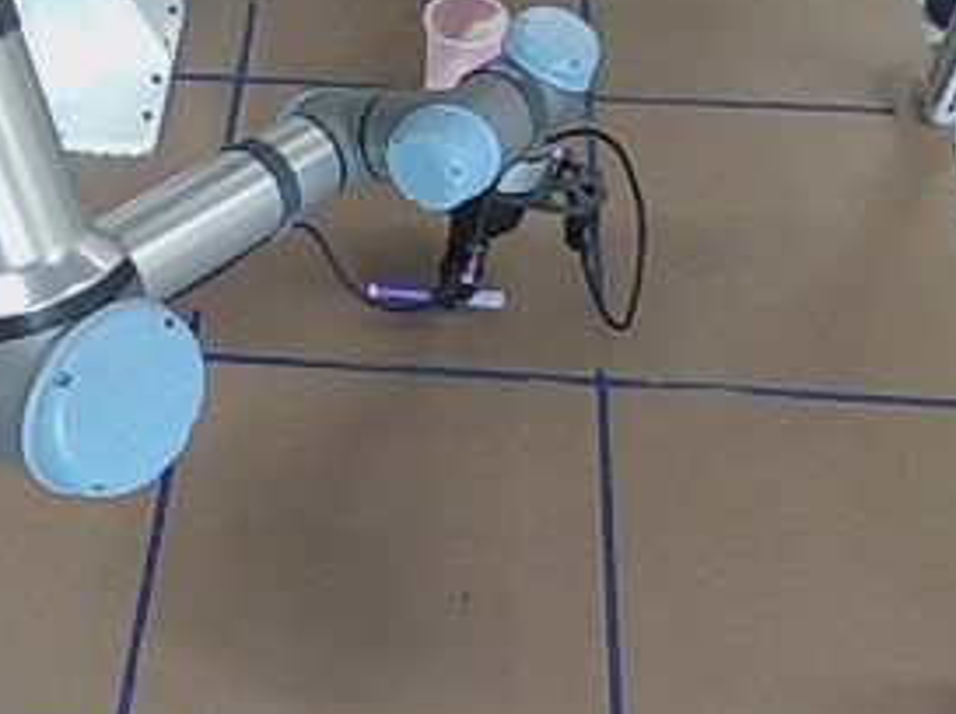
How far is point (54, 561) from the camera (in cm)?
112.5
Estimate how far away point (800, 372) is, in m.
1.246
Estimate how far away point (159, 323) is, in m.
0.732
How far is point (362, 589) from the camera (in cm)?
111.2
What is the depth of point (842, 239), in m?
1.345
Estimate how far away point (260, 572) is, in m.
1.123
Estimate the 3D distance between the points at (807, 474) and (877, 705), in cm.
22.3
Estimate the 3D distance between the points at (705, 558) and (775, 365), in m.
0.229
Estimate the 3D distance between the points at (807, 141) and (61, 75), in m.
0.828
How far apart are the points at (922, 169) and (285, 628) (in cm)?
86.4
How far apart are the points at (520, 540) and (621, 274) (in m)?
0.332
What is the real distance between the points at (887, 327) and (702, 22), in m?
0.484
